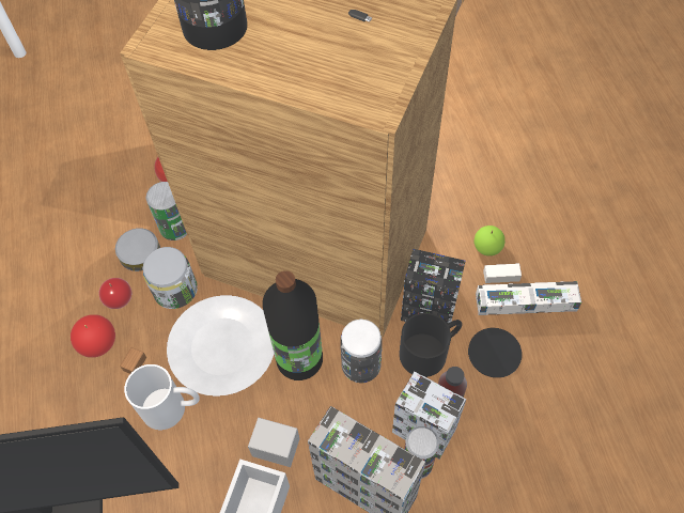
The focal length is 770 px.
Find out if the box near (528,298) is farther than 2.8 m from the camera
No.

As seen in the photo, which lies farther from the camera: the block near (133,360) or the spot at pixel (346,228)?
block near (133,360)

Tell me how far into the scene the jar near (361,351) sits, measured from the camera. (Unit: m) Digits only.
1.31

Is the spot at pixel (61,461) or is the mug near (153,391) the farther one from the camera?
mug near (153,391)

